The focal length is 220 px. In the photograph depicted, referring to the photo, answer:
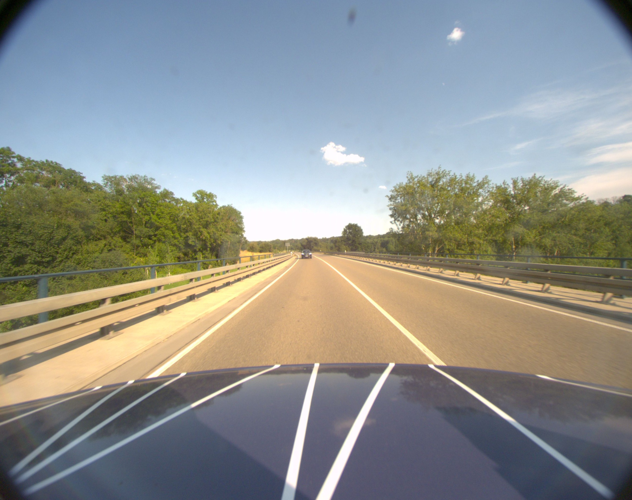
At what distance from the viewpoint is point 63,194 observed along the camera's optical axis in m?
38.0

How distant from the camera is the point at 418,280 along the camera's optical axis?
10.8 metres

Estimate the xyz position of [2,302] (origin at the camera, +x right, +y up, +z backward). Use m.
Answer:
(-23.53, -3.74, -16.58)

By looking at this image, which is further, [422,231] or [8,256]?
[422,231]

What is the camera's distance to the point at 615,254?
178 feet

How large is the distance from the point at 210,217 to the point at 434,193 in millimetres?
49016

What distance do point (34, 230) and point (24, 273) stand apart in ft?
11.2

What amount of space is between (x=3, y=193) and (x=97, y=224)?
42.3 ft

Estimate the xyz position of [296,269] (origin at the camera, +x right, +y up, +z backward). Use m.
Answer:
(-1.73, -1.45, -18.54)

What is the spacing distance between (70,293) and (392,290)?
2318 centimetres

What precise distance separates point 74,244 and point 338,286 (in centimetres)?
2670

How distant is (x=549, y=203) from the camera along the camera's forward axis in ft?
164

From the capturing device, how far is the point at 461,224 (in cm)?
3901

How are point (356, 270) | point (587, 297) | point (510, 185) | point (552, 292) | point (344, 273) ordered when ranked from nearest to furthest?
point (587, 297), point (552, 292), point (344, 273), point (356, 270), point (510, 185)

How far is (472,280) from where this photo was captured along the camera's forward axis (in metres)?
9.91

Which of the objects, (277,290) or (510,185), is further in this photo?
(510,185)

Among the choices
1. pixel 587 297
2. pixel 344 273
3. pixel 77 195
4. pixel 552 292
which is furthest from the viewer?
pixel 77 195

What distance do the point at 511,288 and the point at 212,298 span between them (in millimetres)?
10350

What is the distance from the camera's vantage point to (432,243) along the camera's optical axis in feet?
132

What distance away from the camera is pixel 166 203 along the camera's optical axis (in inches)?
1999

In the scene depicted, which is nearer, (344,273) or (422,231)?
(344,273)

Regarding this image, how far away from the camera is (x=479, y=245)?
123 feet

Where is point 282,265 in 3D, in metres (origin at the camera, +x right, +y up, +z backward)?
(-3.42, -1.32, -22.07)
